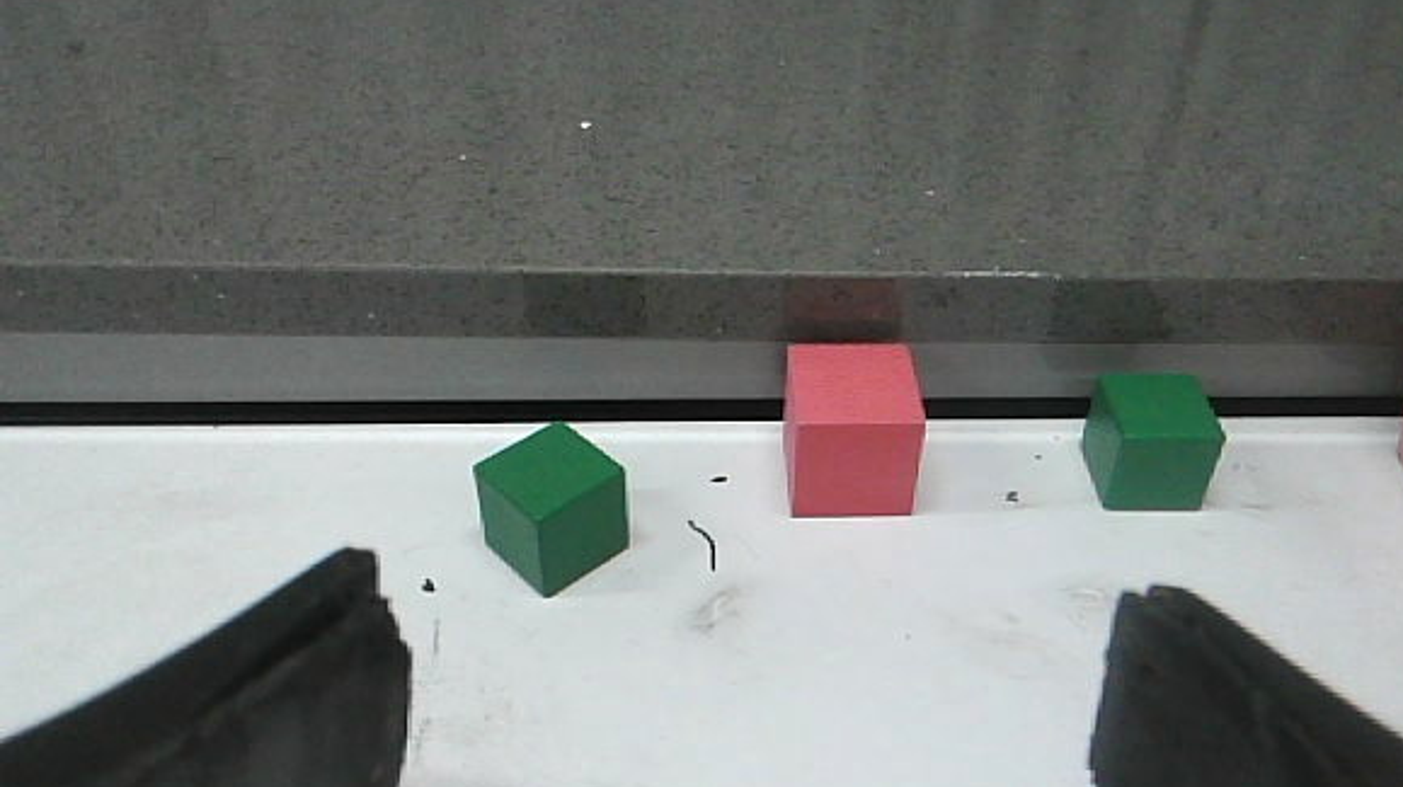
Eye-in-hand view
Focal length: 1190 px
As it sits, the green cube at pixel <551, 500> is 2.0 in tall.
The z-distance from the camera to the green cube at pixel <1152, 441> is 21.9 in.
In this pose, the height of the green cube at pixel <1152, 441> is 2.0 in.
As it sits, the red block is 2.4 in tall.
